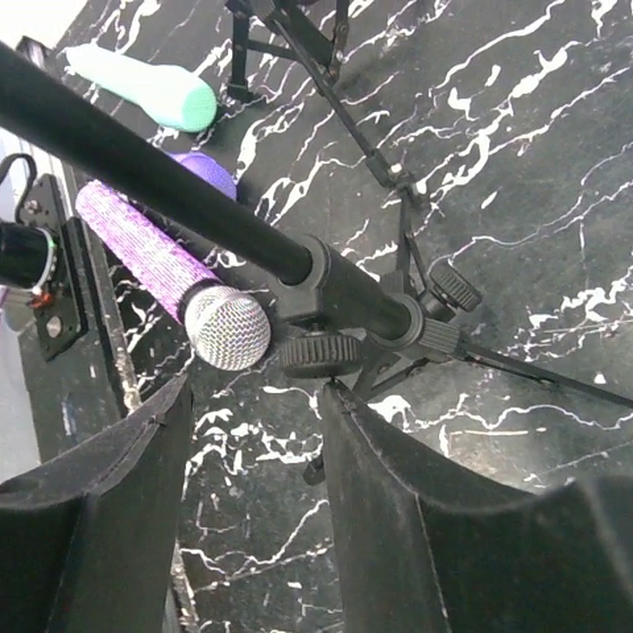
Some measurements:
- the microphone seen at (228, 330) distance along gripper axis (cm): 12
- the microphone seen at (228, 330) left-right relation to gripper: left
